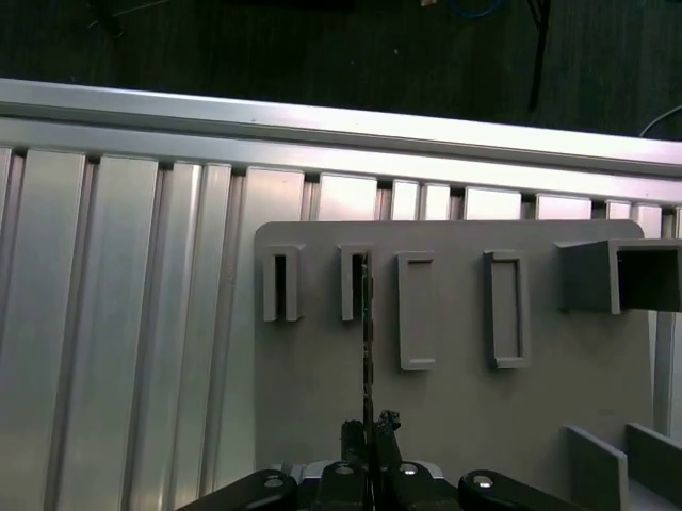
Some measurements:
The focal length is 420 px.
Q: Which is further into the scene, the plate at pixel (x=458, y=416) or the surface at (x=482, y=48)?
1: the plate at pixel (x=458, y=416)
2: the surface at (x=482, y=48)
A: 2
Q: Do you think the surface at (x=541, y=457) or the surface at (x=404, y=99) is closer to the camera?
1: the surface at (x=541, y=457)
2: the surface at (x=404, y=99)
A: 1
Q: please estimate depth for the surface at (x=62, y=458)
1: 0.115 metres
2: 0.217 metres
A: 2
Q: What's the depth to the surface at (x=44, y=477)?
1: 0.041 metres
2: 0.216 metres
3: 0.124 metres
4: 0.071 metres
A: 2
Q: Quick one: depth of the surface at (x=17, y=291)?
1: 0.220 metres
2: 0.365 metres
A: 1
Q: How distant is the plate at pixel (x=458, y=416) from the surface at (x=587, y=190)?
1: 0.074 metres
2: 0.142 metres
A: 2
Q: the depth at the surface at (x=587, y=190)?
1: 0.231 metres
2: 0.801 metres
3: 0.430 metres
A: 1
